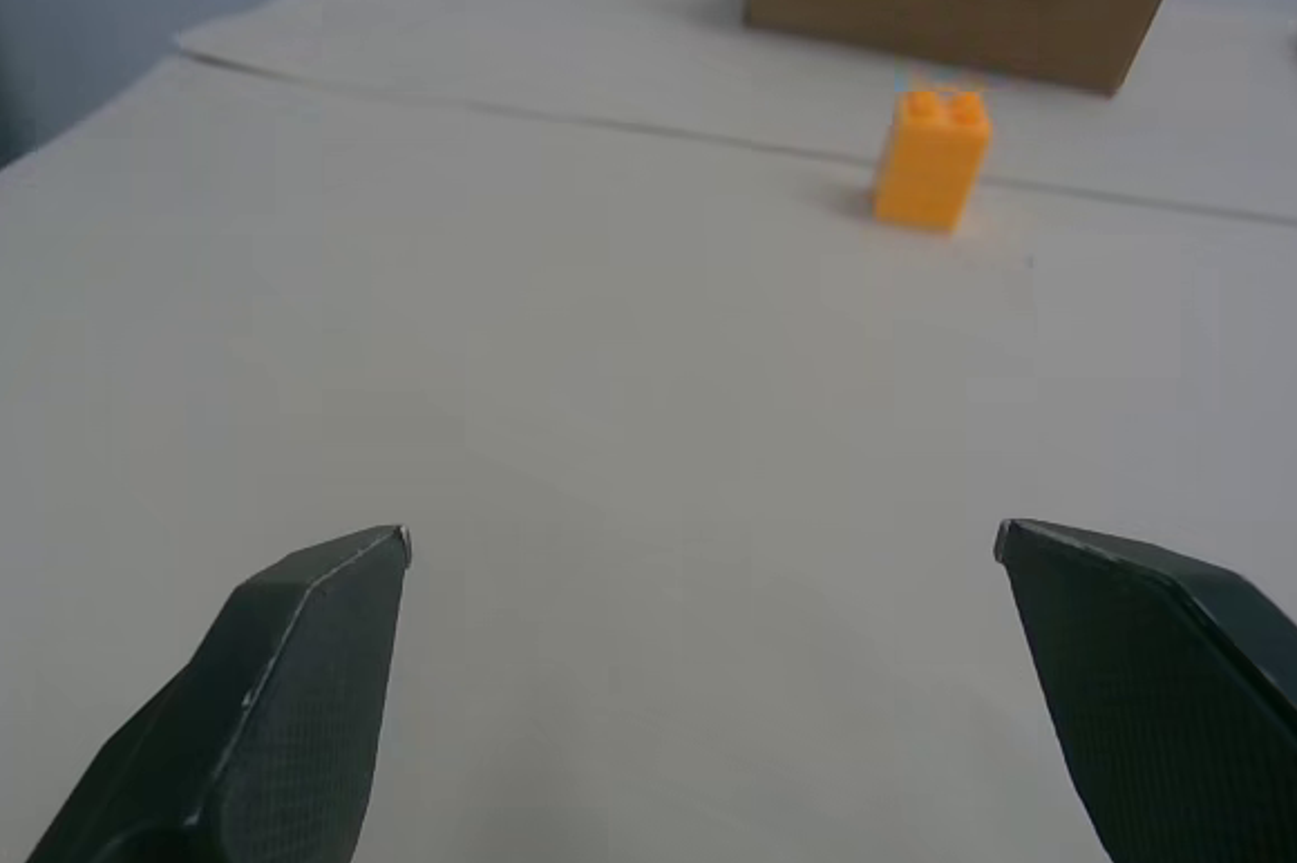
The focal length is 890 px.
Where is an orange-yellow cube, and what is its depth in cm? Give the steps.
Location: (933, 162)
Opposite edges: (886, 145), (979, 170)
Size in the image = √((979 - 886)² + (170 - 145)²) = 96 px
Actual size ≈ 3.3 cm
Distance = focal length × actual size / size in the image = 890 × 3.3 / 96 = 30.6 cm
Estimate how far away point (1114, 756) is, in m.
0.078
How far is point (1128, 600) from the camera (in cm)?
7.8
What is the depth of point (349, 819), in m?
0.077
